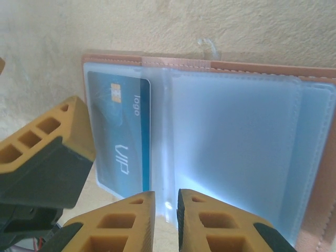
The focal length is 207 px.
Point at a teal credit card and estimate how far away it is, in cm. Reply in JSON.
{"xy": [121, 137], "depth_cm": 12.9}
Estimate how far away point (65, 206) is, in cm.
12.6
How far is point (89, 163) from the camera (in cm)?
13.0
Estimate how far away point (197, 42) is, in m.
0.096
